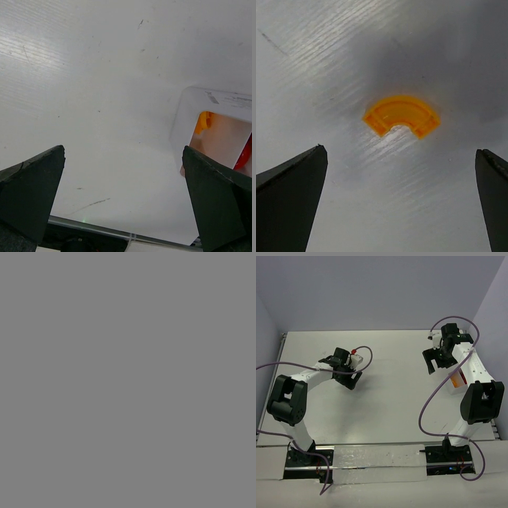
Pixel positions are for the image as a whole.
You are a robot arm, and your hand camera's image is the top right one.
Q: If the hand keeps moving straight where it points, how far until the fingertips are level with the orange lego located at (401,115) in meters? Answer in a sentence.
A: In the gripper's forward direction, the gap from the tips to the orange lego located at (401,115) measures 0.025m.
